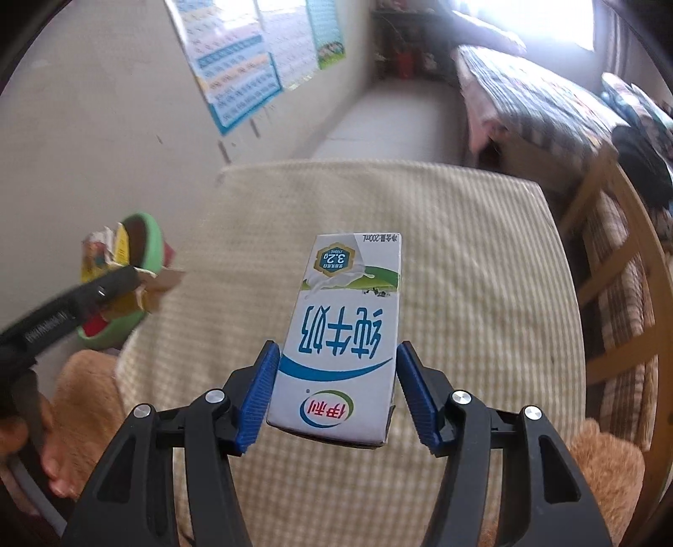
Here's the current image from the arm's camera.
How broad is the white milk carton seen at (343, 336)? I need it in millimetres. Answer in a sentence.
It's about 50 millimeters across.

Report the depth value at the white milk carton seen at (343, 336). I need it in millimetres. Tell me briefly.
110 millimeters from the camera.

